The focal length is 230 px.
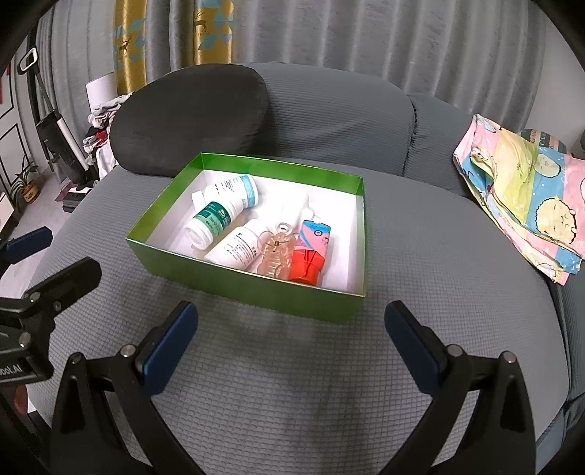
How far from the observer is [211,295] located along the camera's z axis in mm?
254

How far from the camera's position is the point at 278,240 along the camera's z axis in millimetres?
266

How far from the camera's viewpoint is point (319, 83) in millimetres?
445

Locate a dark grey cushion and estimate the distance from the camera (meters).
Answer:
(190,121), 0.359 meters

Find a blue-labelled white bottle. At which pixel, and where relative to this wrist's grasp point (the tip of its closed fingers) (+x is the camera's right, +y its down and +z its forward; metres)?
(234, 192), offset (-0.082, -0.100, 0.163)

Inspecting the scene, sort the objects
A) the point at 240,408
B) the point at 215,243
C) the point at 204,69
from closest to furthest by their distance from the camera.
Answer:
the point at 240,408
the point at 215,243
the point at 204,69

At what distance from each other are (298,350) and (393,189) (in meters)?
0.380

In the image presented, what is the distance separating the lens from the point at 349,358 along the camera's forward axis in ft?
0.706

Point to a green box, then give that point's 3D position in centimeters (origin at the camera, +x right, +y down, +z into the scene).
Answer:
(256, 289), at (-3.8, 5.0, 21.7)

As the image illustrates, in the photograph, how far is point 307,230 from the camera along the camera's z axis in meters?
0.269

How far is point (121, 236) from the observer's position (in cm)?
29.6

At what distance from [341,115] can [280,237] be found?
37.6 cm

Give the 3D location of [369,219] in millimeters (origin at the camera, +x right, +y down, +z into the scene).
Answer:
(129, -33, 368)

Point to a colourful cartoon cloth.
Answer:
(522, 197)

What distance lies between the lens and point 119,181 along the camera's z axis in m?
0.394

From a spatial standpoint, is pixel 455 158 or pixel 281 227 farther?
pixel 455 158

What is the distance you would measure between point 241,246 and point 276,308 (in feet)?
0.267

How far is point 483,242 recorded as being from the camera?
0.365 m

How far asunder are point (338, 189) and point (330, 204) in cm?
2.7

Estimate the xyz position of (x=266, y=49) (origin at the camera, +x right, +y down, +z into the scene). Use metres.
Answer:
(-0.115, -0.783, 0.676)

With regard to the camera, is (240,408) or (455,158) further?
(455,158)

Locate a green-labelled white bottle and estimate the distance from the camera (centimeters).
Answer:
(208, 221), 25.1 centimeters
